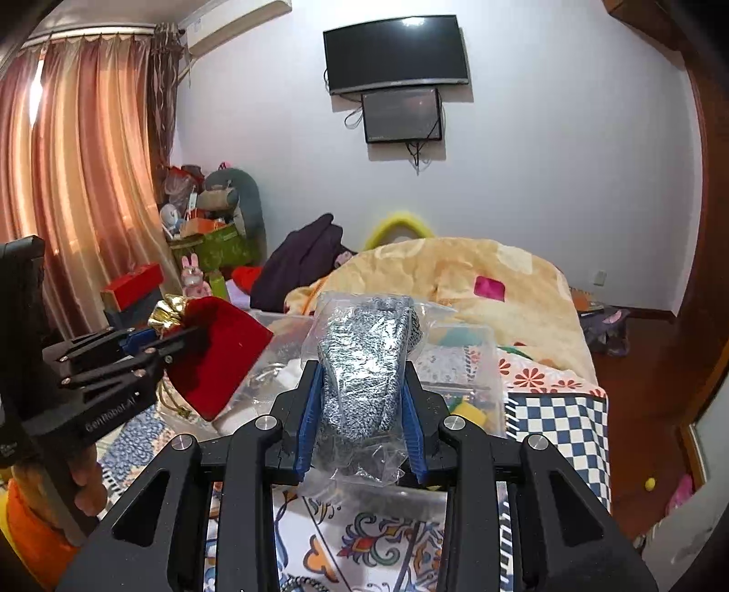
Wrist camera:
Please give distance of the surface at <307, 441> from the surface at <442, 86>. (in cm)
About 157.4 centimeters
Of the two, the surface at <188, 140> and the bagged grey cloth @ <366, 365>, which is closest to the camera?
The bagged grey cloth @ <366, 365>
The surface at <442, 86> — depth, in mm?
About 1070 millimeters
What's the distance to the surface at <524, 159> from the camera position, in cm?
About 112.2 centimeters
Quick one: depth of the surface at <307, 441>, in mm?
About 77 millimeters
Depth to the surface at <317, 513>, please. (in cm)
About 17.3 centimeters
